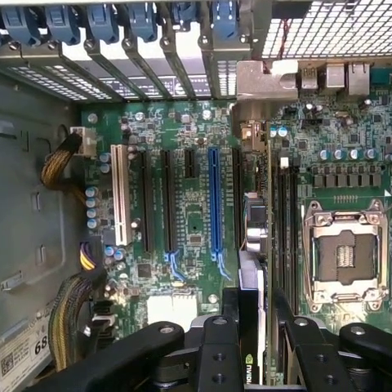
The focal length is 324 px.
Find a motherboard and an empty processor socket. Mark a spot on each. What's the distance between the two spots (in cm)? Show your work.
Motherboard: pixel (189, 221), depth ≈ 28.6 cm
Empty processor socket: pixel (341, 252), depth ≈ 28.7 cm
Offset in the image plane ≈ 13.9 cm
Depth offset = 28.7 − 28.6 = 0.1 cm
Total distance = √(offset in the image plane² + depth offset²) = √(13.9² + 0.1²) = 13.9 cm
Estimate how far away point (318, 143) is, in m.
0.282
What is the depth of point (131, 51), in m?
0.172
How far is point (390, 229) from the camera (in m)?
0.289
